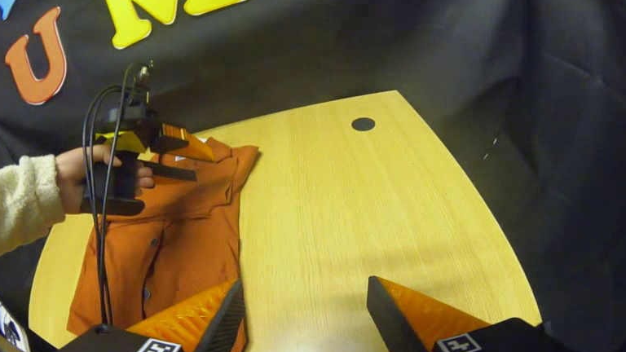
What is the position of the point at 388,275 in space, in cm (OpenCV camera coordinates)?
(10.0, 14.8, 31.5)

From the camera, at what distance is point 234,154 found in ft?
1.879

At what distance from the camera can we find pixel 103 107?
530 mm

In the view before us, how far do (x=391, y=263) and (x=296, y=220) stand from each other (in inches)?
6.64

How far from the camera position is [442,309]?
10.0 cm

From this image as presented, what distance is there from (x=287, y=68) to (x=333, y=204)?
38.1 centimetres

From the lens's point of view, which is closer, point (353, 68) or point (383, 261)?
point (383, 261)

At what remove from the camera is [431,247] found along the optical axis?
0.333 meters

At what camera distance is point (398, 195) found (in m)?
0.416

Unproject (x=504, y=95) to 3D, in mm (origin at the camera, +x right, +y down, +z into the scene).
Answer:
(587, -274, 612)

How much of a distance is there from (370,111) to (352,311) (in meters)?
0.513

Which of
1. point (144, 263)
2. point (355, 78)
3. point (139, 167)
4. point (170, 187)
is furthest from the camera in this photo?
point (355, 78)

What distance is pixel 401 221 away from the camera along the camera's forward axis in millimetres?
377

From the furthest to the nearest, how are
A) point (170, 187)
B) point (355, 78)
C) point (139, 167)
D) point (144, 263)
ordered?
point (355, 78) > point (170, 187) > point (144, 263) > point (139, 167)

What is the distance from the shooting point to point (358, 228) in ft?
1.255

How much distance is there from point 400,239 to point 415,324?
27.7 centimetres

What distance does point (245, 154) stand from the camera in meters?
0.557

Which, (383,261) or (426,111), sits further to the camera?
(426,111)

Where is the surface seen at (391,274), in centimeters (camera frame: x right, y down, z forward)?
(10.5, 14.7, 31.5)

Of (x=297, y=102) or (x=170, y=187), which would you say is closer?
(x=170, y=187)

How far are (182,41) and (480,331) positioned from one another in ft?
2.162

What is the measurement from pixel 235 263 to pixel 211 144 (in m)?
0.376

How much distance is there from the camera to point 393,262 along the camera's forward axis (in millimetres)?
327
